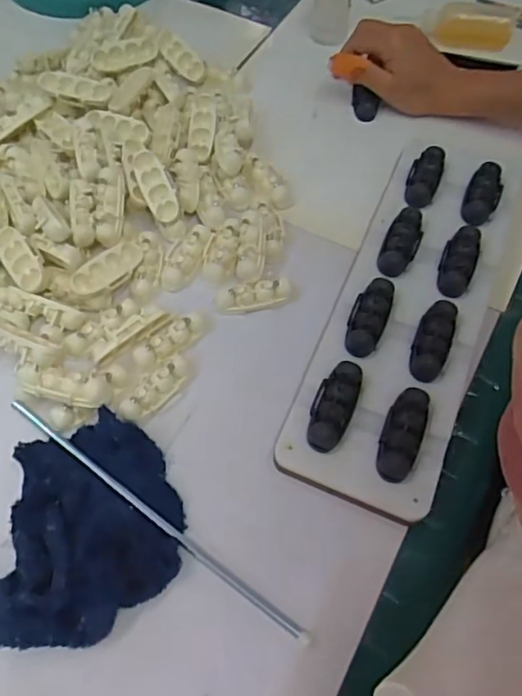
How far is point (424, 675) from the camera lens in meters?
0.264

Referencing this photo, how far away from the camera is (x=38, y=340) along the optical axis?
388mm

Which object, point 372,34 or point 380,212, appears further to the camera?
point 372,34

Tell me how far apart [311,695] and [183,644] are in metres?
0.076

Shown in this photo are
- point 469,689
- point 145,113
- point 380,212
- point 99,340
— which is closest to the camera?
point 469,689

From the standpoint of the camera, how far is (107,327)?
41.9cm

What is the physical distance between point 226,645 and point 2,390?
22.2 centimetres

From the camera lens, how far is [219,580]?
1.136 feet

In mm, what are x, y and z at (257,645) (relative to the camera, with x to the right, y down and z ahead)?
(-2, 169, 333)

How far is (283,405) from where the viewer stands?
41.0 cm

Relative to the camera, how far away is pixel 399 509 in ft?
1.177

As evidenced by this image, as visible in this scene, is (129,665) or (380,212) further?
(380,212)

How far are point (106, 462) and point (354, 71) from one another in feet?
1.323

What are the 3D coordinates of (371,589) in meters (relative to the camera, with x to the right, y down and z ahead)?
(0.065, 0.143, 0.350)

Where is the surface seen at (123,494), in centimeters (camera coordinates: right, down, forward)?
(-8.8, 9.3, 36.7)

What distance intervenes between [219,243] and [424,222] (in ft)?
0.542

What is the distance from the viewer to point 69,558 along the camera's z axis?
13.44 inches

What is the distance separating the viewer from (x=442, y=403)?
38.6 centimetres

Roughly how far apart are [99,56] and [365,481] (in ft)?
1.495

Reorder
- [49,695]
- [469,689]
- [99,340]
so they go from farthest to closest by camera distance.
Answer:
1. [99,340]
2. [49,695]
3. [469,689]

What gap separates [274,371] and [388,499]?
0.122m

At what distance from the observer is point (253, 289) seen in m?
0.439

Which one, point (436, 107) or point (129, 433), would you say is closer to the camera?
point (129, 433)
